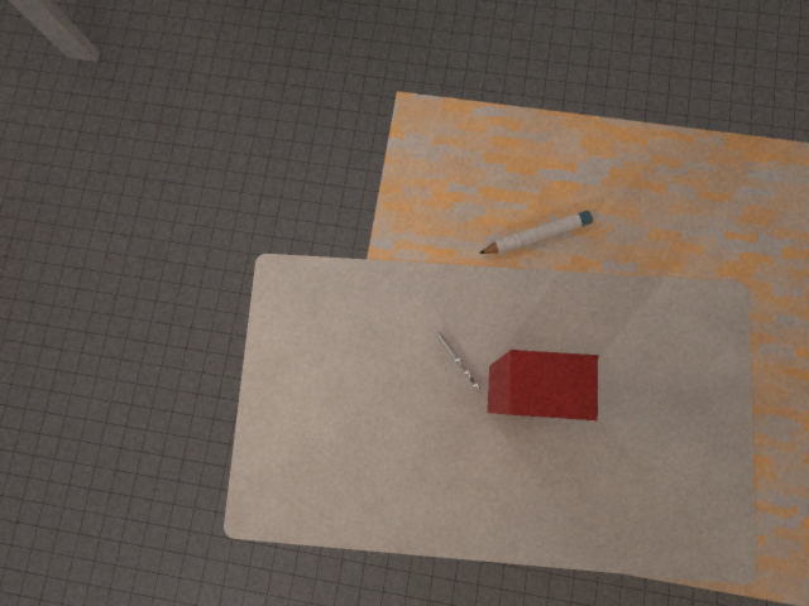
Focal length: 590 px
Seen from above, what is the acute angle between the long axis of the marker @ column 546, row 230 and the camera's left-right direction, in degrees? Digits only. 18
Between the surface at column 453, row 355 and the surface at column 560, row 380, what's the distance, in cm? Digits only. 21
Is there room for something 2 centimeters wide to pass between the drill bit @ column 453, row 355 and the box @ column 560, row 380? No.
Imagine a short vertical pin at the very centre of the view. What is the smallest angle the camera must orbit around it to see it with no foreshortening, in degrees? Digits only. 80
